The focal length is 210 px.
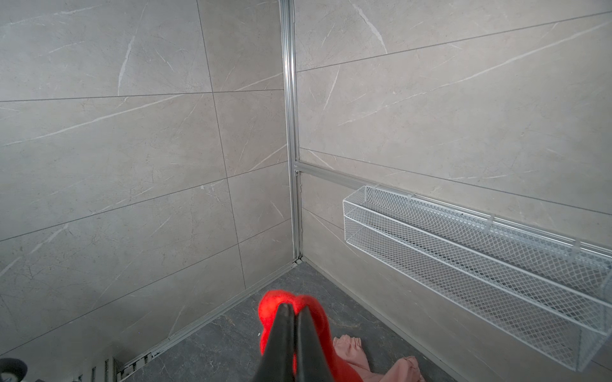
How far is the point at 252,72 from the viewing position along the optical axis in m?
0.70

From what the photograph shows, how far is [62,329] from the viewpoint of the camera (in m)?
0.56

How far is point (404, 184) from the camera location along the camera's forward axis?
1.831 feet

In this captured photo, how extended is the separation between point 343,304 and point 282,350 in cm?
79.5

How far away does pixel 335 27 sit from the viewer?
0.59m

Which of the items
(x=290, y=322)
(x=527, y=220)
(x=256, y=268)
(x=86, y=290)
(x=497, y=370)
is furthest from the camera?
(x=256, y=268)

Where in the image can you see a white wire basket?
[464, 251]

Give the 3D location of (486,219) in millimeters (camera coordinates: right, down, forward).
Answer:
(386, 54, 426)

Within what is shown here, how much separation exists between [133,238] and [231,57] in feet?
1.89

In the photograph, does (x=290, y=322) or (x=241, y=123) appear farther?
(x=241, y=123)

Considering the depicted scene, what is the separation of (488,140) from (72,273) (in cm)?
99.0

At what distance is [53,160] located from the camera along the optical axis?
1.563ft

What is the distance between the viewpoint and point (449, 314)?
0.56 metres

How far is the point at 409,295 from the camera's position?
63.6 cm

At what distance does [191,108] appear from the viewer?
0.62 meters

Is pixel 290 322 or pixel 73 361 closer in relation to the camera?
pixel 290 322

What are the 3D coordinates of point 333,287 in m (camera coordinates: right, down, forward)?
(0.154, 0.355, 0.832)

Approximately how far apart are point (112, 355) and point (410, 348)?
0.90 m
